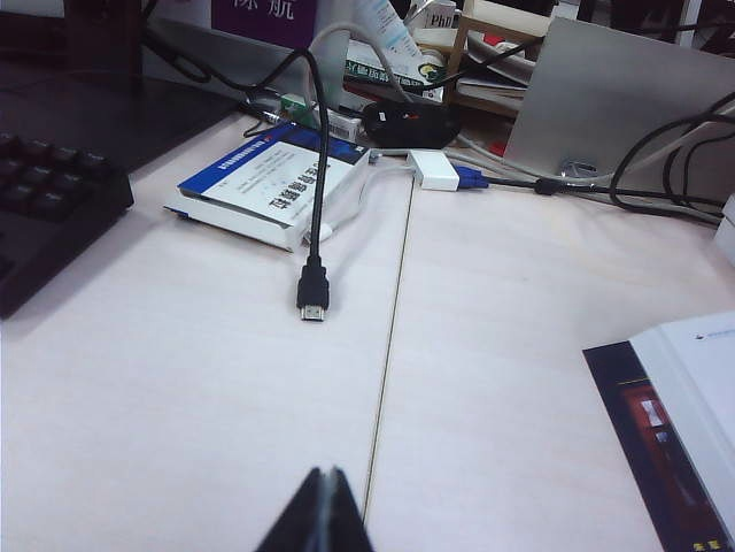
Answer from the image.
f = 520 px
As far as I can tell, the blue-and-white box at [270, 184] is 428 mm from the camera.
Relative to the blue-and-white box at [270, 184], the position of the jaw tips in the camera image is lower.
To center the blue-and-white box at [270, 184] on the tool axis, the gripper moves 82 mm left and 61 mm down.
